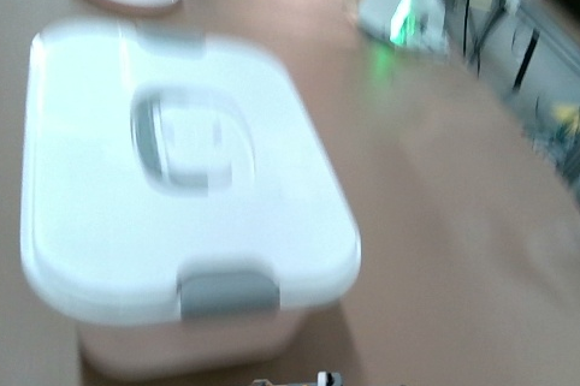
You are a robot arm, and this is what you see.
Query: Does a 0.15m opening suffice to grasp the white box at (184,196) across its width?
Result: nope
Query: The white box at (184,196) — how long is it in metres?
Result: about 0.331m
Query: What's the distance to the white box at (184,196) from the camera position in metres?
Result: about 0.341m
